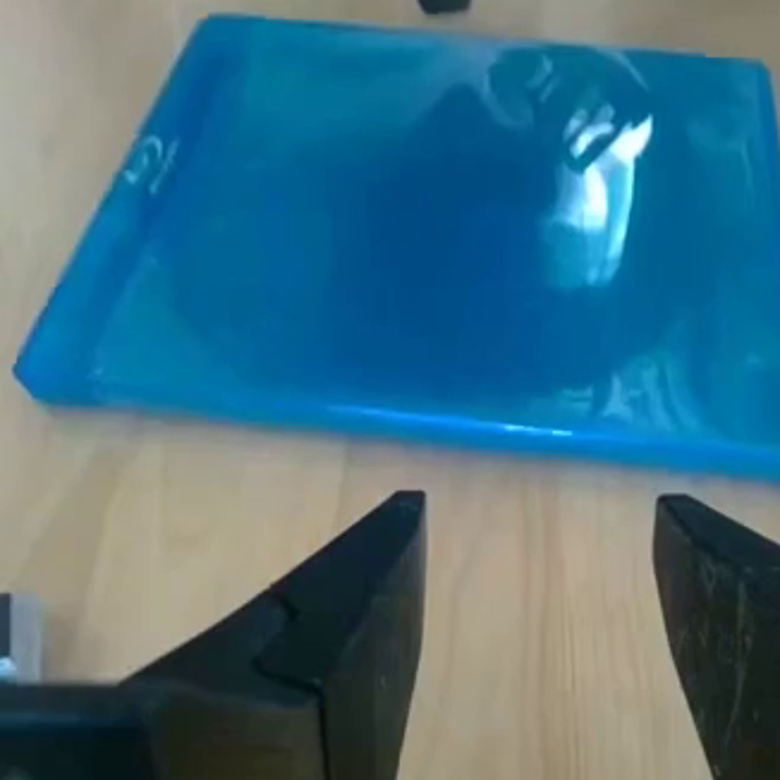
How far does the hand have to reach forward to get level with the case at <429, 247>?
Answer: 4.2 inches
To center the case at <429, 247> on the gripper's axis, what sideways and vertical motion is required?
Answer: left by 0.9 inches; up by 1.0 inches
